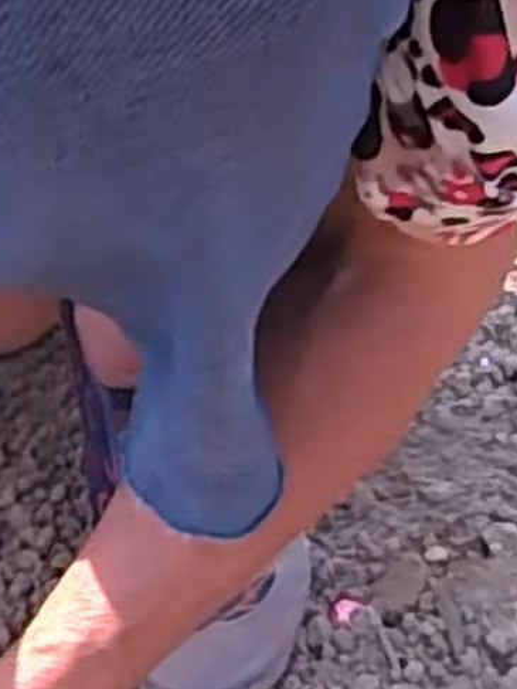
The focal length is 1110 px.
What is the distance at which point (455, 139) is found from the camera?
0.806 feet

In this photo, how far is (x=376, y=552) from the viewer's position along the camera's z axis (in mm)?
519

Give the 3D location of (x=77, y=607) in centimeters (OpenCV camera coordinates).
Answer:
(-5.9, 8.6, 35.8)

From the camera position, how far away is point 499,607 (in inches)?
19.32

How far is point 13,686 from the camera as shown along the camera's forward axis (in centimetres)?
35.8

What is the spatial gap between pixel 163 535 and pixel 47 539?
0.592 ft

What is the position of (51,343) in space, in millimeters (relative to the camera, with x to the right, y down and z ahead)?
(-105, 1, 578)

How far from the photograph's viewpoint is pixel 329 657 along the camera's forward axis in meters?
0.475

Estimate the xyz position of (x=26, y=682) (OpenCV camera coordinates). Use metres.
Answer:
(-0.076, 0.111, 0.357)

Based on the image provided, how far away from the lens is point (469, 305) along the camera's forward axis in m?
0.318

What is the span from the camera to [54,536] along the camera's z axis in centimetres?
51.1

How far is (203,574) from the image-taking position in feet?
1.145

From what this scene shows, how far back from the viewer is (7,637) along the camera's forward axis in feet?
1.577
